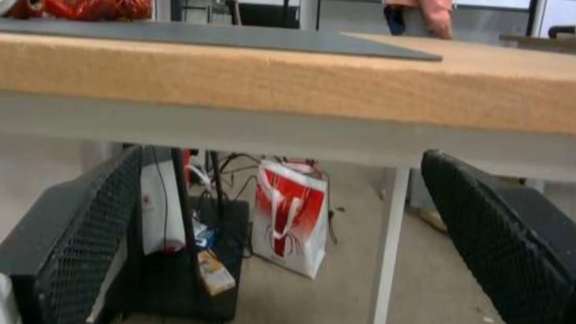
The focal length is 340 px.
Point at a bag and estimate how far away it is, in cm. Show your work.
Location: (291, 192)
Edges: (254, 216), (326, 222)
Size in the image = sqrt((326 - 254)^2 + (222 - 216)^2) = 72 px
True size: about 29.9 cm
Distance = focal length * true size / size in the image = 340 * 29.9 / 72 = 141.2 cm
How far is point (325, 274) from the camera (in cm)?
141.4
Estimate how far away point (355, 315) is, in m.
1.23
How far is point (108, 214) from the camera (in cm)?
9.3
